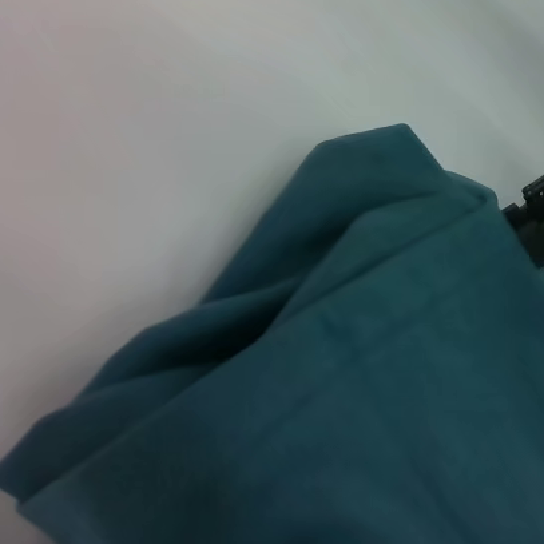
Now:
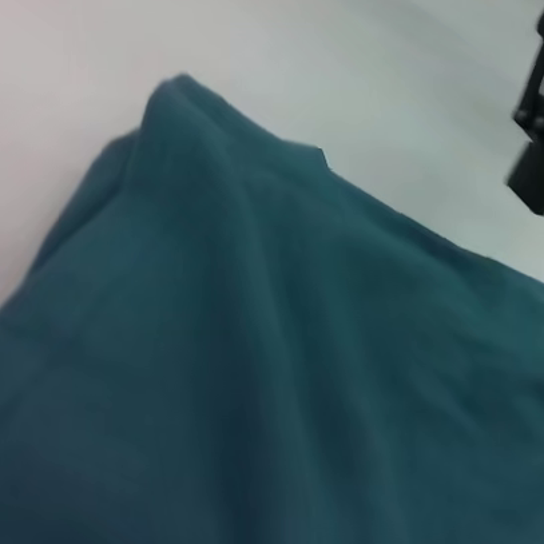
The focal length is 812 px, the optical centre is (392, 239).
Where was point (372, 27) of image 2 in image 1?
out of view
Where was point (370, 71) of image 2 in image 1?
out of view
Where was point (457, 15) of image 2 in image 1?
out of view
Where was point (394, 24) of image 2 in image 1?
out of view
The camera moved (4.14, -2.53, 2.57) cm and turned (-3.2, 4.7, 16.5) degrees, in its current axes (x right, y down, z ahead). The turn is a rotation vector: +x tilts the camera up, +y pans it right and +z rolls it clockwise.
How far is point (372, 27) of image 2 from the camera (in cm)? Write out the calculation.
In image 1: out of view, so can't triangulate
Depth ≈ 56.5 cm
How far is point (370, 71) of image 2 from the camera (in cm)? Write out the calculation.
In image 1: out of view, so can't triangulate
Depth ≈ 52.0 cm
